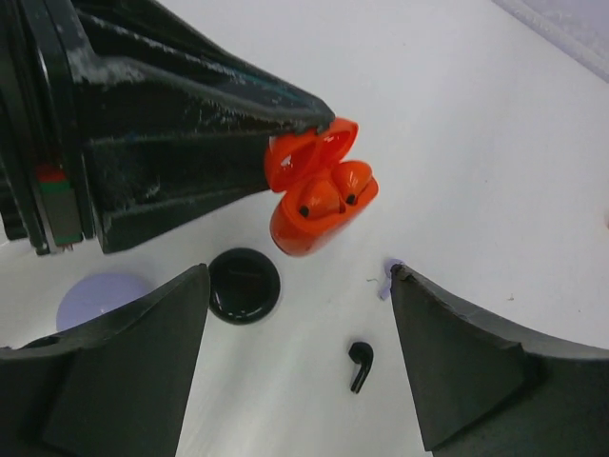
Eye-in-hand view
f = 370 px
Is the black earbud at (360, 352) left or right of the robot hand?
Right.
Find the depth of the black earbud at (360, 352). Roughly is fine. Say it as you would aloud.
Twenty-five centimetres.
